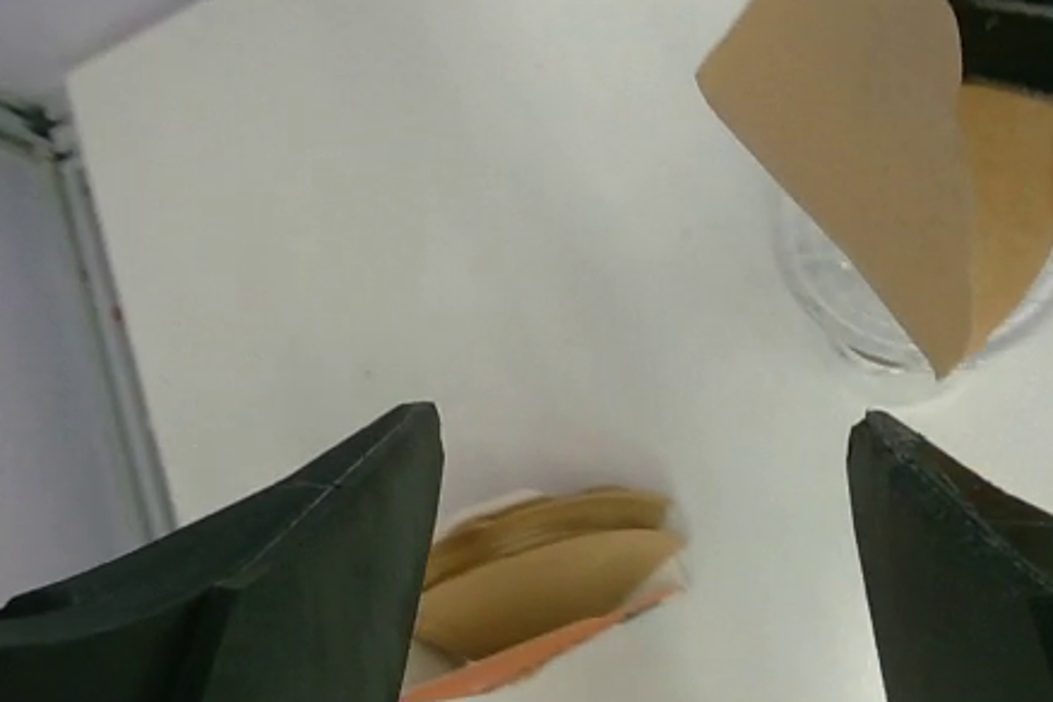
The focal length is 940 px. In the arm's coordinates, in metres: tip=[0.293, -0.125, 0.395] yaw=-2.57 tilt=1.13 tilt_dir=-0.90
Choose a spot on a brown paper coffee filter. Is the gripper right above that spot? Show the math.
Brown paper coffee filter: pixel (527, 595)
Spot straight below the gripper: (789, 521)
Offset right in the picture ≈ -0.127 m
Offset up in the picture ≈ -0.037 m
Picture right, in the arm's axes = (cos(yaw), sin(yaw)) = (cos(-2.57), sin(-2.57)) = (-0.841, -0.541)
Picture up, in the arm's axes = (-sin(yaw), cos(yaw)) = (0.541, -0.841)
Move = offset right * picture right + offset up * picture up = -0.127 * (-0.841, -0.541) + (-0.037) * (0.541, -0.841) = (0.087, 0.100) m
Target = tip + move = (0.293, -0.125) + (0.087, 0.100) = (0.380, -0.025) m
Length of the move = sqrt(0.087^2 + 0.100^2) = 0.133 m
Lined up (within 0.02 m)? 0.133 >= 0.02, so no
